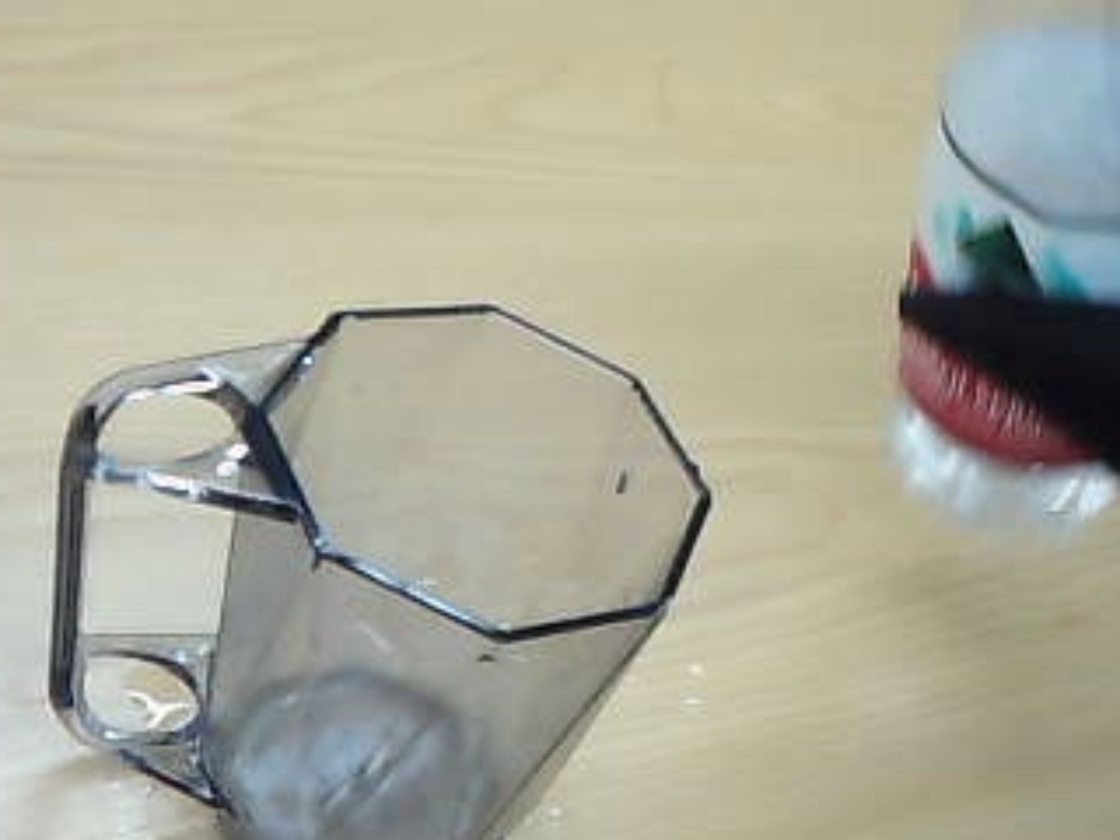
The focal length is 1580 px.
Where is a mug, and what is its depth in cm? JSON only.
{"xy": [463, 502], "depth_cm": 32.3}
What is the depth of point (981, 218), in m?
0.345
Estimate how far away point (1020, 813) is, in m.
0.412
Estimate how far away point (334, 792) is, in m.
0.292
